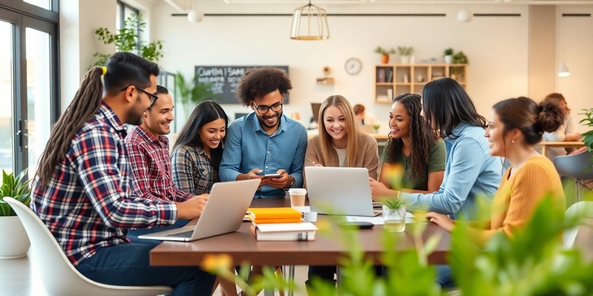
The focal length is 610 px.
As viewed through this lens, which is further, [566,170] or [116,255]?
[566,170]

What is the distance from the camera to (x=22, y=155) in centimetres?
584

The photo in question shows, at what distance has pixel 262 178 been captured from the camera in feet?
9.24

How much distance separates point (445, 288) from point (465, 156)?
58 centimetres

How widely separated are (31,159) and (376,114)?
6.22 m

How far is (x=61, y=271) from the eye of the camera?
1932 millimetres

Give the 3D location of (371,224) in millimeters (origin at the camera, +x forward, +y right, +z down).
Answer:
(2115, 261, 267)

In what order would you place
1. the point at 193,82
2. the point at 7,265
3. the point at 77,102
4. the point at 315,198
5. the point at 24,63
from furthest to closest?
the point at 193,82 > the point at 24,63 > the point at 7,265 > the point at 315,198 > the point at 77,102

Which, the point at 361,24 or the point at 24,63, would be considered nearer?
the point at 24,63

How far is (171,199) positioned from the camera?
110 inches

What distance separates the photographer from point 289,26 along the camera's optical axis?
10.6 meters

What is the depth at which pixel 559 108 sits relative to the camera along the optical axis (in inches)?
82.1

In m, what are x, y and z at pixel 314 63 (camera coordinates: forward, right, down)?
(10.70, 0.32, -1.48)

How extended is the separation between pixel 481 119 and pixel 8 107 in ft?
15.2

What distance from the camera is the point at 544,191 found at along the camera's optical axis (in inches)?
77.6

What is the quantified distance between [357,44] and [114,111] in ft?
29.4

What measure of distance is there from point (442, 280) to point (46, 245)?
135 centimetres

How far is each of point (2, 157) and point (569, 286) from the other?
596 cm

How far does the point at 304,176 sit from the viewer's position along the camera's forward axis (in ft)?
11.0

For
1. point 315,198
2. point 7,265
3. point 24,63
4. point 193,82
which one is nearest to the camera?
point 315,198

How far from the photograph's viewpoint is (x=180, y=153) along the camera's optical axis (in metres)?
3.19

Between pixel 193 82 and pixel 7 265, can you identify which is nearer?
pixel 7 265

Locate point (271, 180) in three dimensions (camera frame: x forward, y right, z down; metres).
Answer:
(3.02, -0.12, 0.16)
